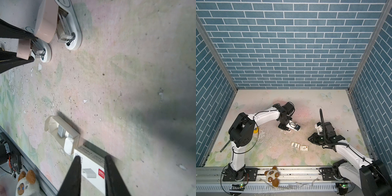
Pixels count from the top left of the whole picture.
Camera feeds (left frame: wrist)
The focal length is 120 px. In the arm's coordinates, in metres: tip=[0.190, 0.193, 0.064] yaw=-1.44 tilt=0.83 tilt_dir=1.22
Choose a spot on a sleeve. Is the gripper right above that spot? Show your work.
Sleeve: at (90, 174)
Going straight down, the gripper lands at: (123, 137)
Offset right in the image: about -0.033 m
Offset up in the image: about -0.048 m
Image right, in the arm's axes = (cos(yaw), sin(yaw)) = (cos(-1.44), sin(-1.44)) = (0.130, -0.991)
Image up, in the arm's axes = (-sin(yaw), cos(yaw)) = (0.991, 0.130)
Move = offset right * image right + offset up * image up = -0.033 * (0.130, -0.991) + (-0.048) * (0.991, 0.130) = (-0.052, 0.026) m
Target = tip + move = (0.190, 0.193) + (-0.052, 0.026) = (0.138, 0.219) m
Length of the move = sqrt((-0.052)^2 + 0.026^2) = 0.058 m
Lined up (within 0.02 m)? 0.058 >= 0.02, so no
